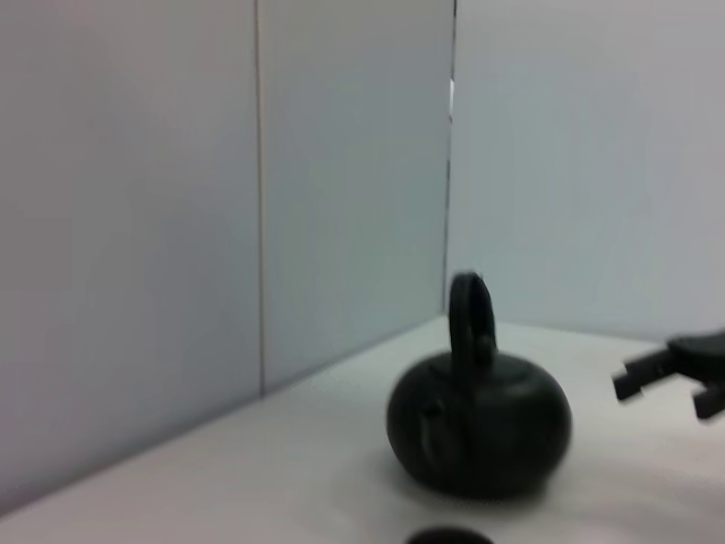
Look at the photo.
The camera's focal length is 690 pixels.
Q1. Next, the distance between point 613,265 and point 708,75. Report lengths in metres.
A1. Somewhere around 0.249 m.

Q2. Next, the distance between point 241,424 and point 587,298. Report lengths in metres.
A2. Somewhere around 0.517 m.

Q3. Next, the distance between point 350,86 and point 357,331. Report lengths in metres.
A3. Somewhere around 0.282 m.

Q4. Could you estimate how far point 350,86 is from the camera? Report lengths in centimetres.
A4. It's roughly 75.3 cm from the lens.

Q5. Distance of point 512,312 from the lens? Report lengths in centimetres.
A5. Point 512,312 sits about 97.6 cm away.

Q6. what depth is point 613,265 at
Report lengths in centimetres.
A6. It's roughly 89.4 cm from the lens.

